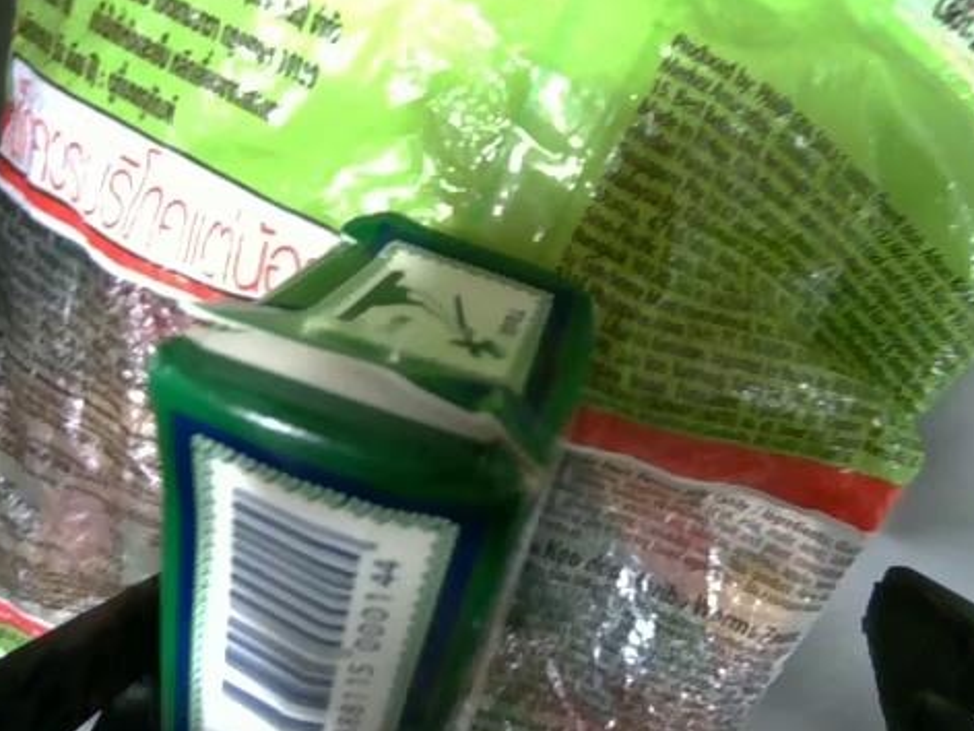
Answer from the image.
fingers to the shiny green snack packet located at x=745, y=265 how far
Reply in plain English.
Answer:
Distance from the claw tips to the shiny green snack packet located at x=745, y=265 is estimated at 55 mm.
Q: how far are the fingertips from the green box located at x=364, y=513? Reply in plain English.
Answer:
The gap between the jaw tips and the green box located at x=364, y=513 is about 55 mm.
